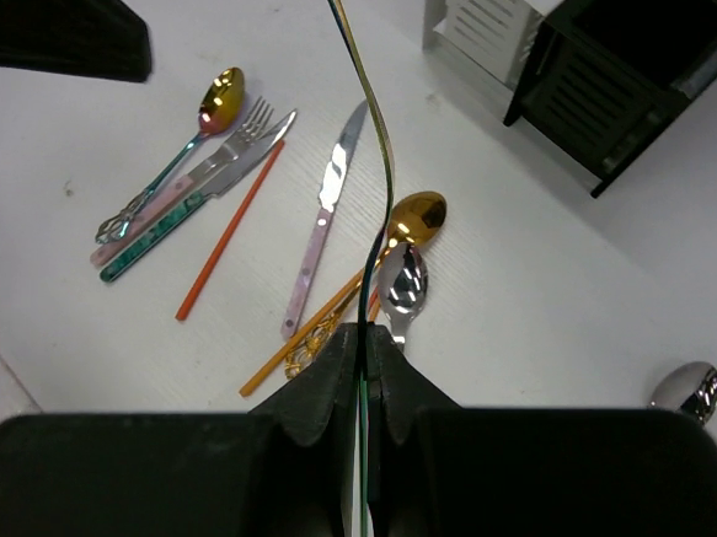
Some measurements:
the surface at x=475, y=112 range from camera (metres): 0.447
lens-to-surface at x=299, y=366 distance (metres): 0.397
the surface at x=413, y=381 depth (metres): 0.095
nearer of the surface at x=233, y=505 and the surface at x=298, y=103: surface at x=233, y=505
the surface at x=449, y=332 depth estimate (metres): 0.397
depth at the surface at x=463, y=342 (metres): 0.394
